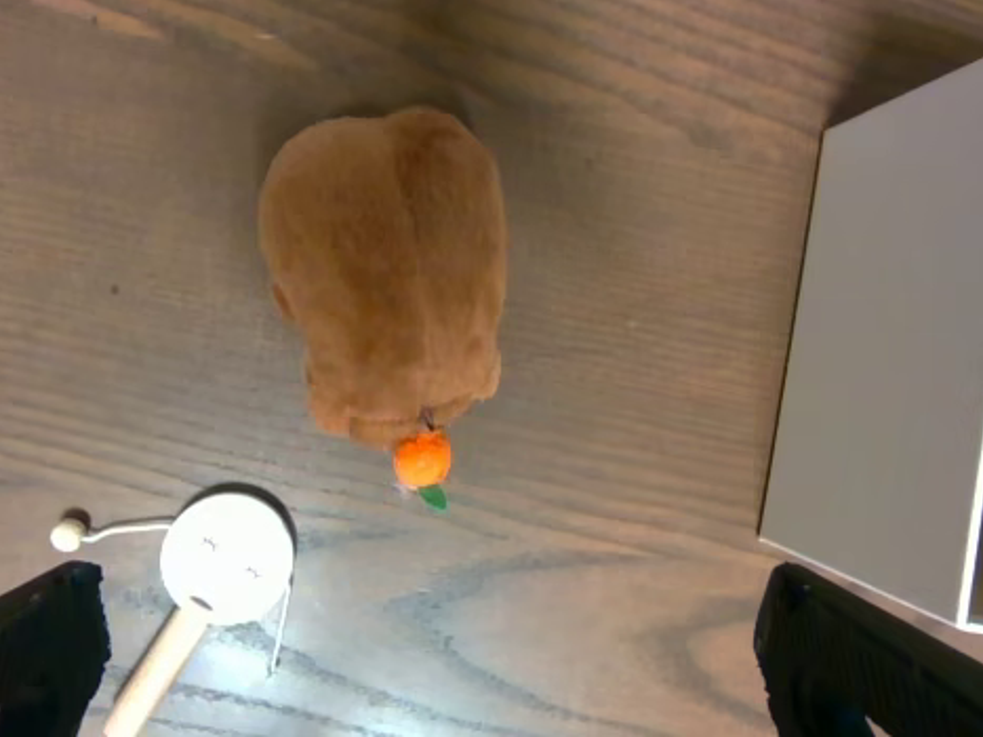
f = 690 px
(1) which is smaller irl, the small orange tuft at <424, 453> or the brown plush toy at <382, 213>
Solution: small orange tuft
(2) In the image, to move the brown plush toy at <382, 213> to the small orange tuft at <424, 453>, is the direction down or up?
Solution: down
